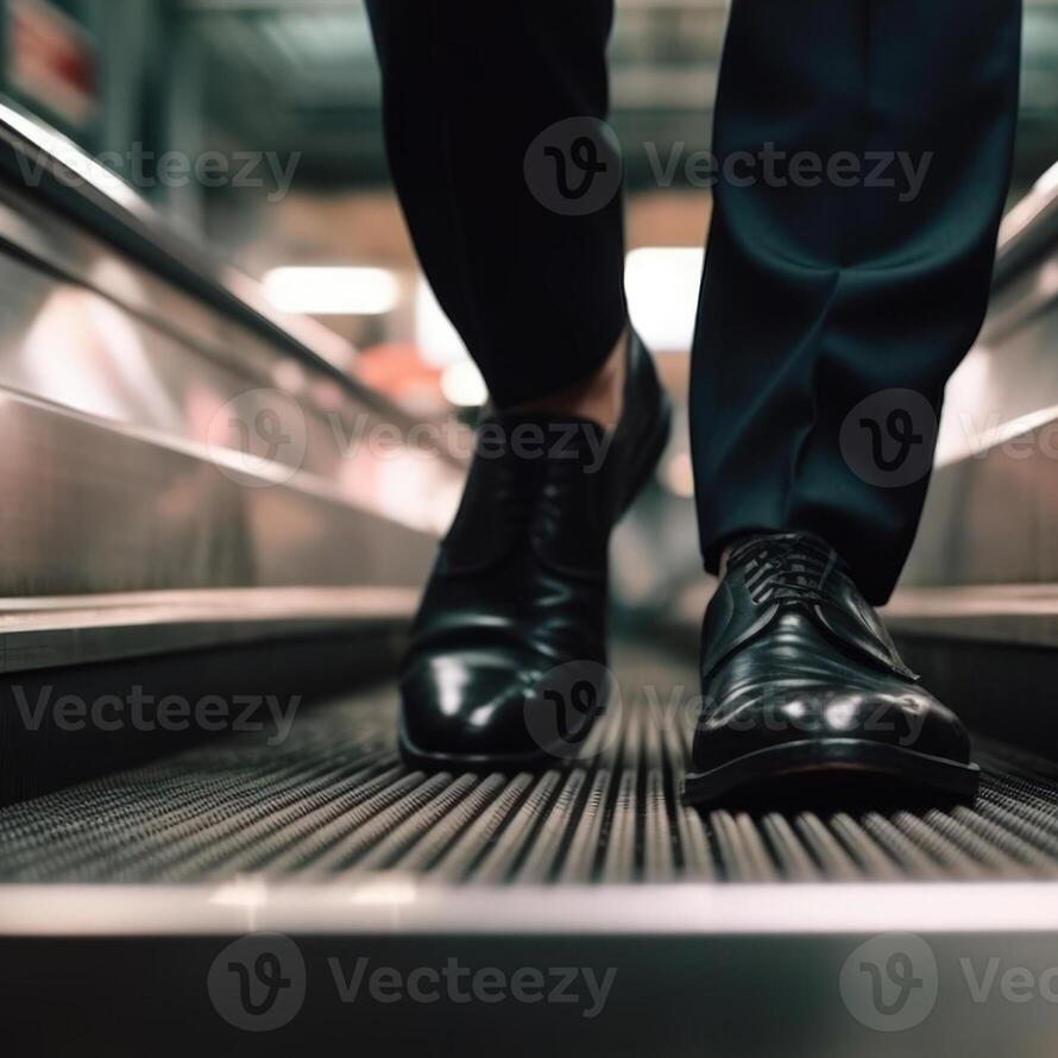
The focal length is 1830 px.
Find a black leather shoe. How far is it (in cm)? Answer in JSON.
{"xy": [526, 587], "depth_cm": 91.1}
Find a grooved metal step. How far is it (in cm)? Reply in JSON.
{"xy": [553, 819], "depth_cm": 69.7}
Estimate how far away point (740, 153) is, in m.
0.814
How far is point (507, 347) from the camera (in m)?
0.906
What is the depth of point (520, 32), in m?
0.816
